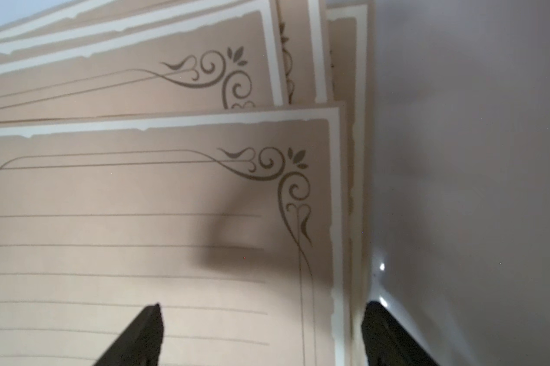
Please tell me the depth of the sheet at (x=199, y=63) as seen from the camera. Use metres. Approximately 0.103 m.
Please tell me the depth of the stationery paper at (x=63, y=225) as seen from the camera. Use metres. Approximately 0.117 m.
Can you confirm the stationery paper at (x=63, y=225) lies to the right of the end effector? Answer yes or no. no
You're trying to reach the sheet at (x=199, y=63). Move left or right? It's left for the sheet at (x=199, y=63).
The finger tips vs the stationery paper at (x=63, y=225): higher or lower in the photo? In the photo, the finger tips appear lower than the stationery paper at (x=63, y=225).
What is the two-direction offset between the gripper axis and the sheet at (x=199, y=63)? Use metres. Move the gripper 0.021 m left and 0.069 m up.
